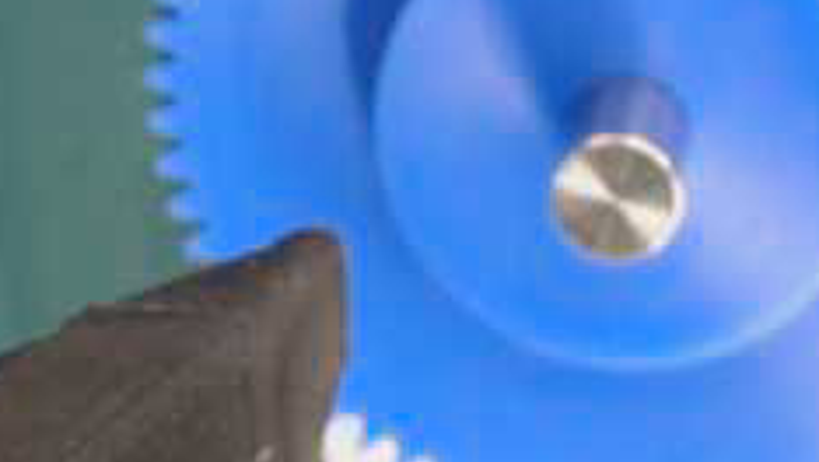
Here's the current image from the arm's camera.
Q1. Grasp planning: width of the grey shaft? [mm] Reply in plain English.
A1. The grey shaft measures 11 mm across.

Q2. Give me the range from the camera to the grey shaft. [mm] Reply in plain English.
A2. From the lens, the grey shaft is about 207 mm away.

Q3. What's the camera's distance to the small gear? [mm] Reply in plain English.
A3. The distance from the camera to the small gear comes out to 222 mm.

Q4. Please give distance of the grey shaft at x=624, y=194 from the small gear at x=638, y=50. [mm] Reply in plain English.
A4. Going straight from the grey shaft to the small gear covers 21 mm.

